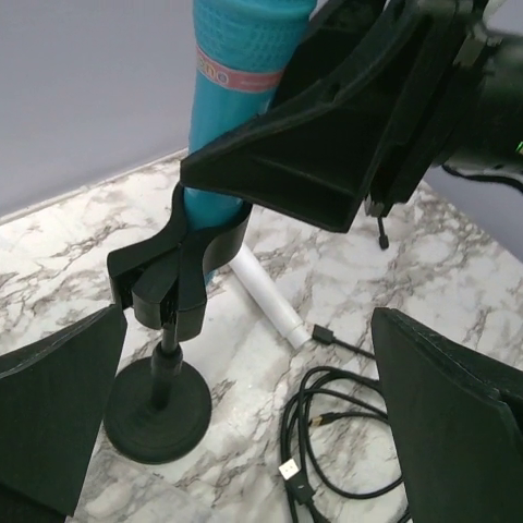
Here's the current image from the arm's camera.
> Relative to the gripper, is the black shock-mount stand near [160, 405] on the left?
yes
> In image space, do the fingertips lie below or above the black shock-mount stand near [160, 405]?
above
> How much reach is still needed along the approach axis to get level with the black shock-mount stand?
approximately 8.3cm
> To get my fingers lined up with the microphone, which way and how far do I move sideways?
left by 0.1cm
